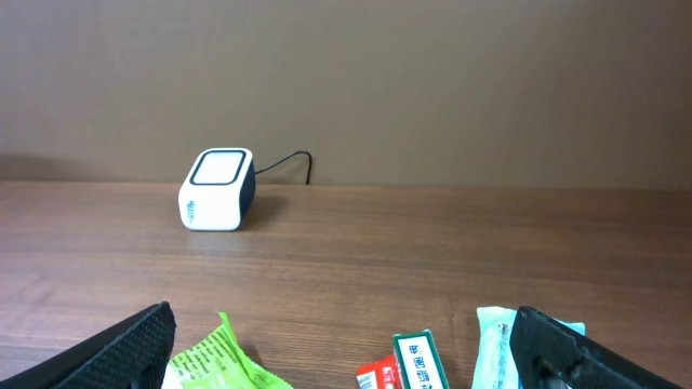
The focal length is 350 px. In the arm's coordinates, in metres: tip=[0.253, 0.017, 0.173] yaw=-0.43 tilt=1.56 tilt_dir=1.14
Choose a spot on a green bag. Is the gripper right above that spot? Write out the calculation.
Green bag: pixel (212, 366)
Where the gripper would land: below the picture
Offset right in the picture ≈ -0.103 m
Offset up in the picture ≈ 0.112 m
Picture right, in the arm's axes = (cos(yaw), sin(yaw)) = (cos(-0.43), sin(-0.43)) = (0.909, -0.417)
Picture up, in the arm's axes = (-sin(yaw), cos(yaw)) = (0.417, 0.909)
Move = offset right × picture right + offset up × picture up = -0.103 × (0.909, -0.417) + 0.112 × (0.417, 0.909) = (-0.047, 0.145) m
Goal = tip + move = (0.253, 0.017) + (-0.047, 0.145) = (0.206, 0.162) m
Distance to move = √((-0.047)² + 0.145²) = 0.152 m
Lined up (within 0.02 m)? 0.152 ≥ 0.02, so no
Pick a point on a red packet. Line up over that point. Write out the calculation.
Red packet: pixel (385, 366)
Where the gripper would land: below the picture
Offset right in the picture ≈ 0.029 m
Offset up in the picture ≈ 0.123 m
Picture right, in the arm's axes = (cos(yaw), sin(yaw)) = (cos(-0.43), sin(-0.43)) = (0.909, -0.417)
Picture up, in the arm's axes = (-sin(yaw), cos(yaw)) = (0.417, 0.909)
Move = offset right × picture right + offset up × picture up = 0.029 × (0.909, -0.417) + 0.123 × (0.417, 0.909) = (0.078, 0.100) m
Goal = tip + move = (0.253, 0.017) + (0.078, 0.100) = (0.331, 0.117) m
Distance to move = √(0.078² + 0.100²) = 0.127 m
Already lined up (within 0.02 m)? 0.127 ≥ 0.02, so no
